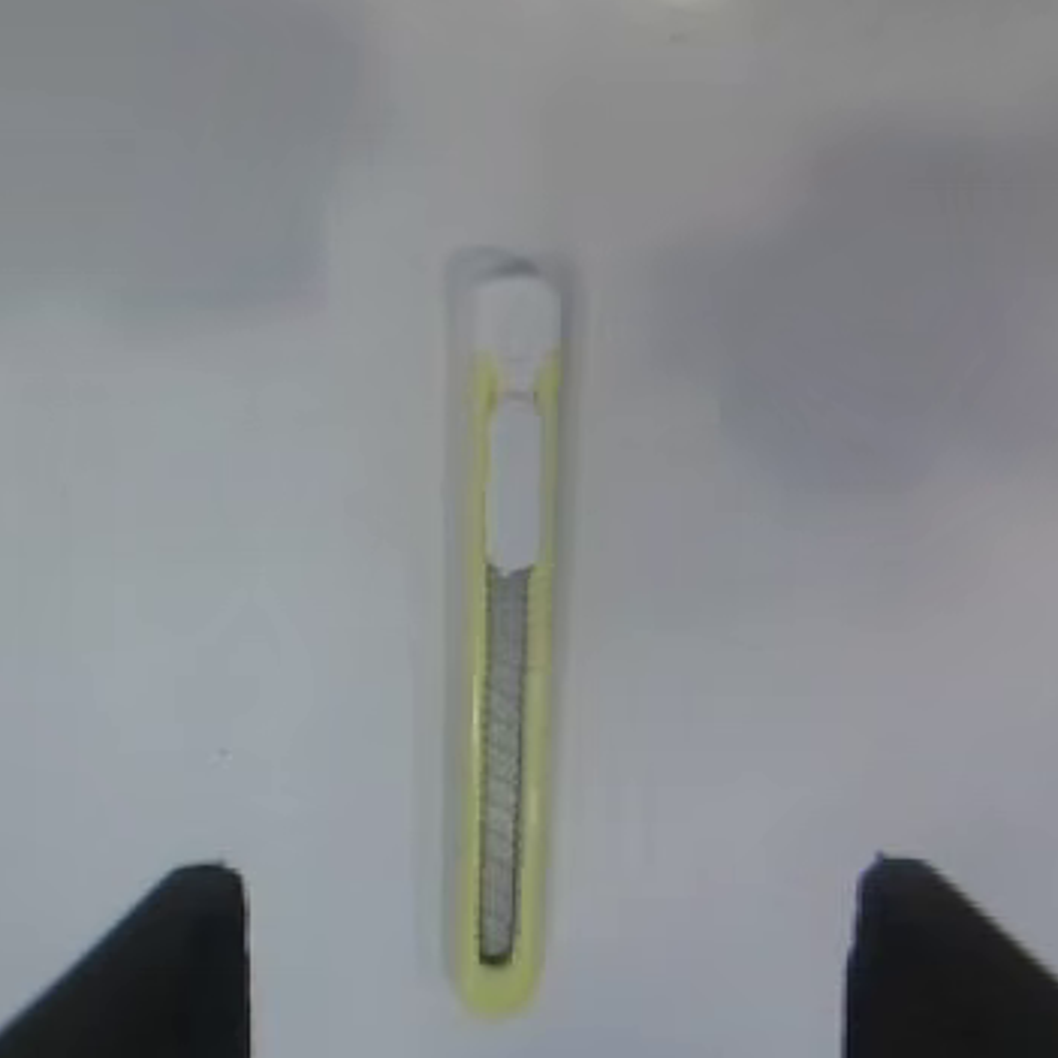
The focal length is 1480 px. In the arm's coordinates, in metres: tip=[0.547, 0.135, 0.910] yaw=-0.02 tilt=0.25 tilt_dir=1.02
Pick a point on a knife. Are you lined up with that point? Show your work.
Knife: at (507, 643)
Going straight down, the gripper lands at: (439, 637)
Offset right in the image ≈ 0.011 m
Offset up in the image ≈ -0.001 m
Image right, in the arm's axes = (cos(yaw), sin(yaw)) = (cos(-0.02), sin(-0.02)) = (1.000, -0.020)
Image up, in the arm's axes = (-sin(yaw), cos(yaw)) = (0.020, 1.000)
Move = offset right × image right + offset up × image up = 0.011 × (1.000, -0.020) + (-0.001) × (0.020, 1.000) = (0.011, -0.001) m
Target = tip + move = (0.547, 0.135) + (0.011, -0.001) = (0.558, 0.134) m
Length of the move = √(0.011² + (-0.001)²) = 0.011 m
Lined up (within 0.02 m)? 0.011 < 0.02, so yes
